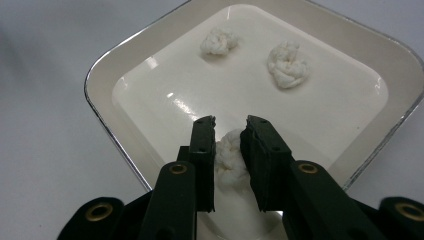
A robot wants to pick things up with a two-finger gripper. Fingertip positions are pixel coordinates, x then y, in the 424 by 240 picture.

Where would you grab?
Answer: [[200, 36], [243, 58]]

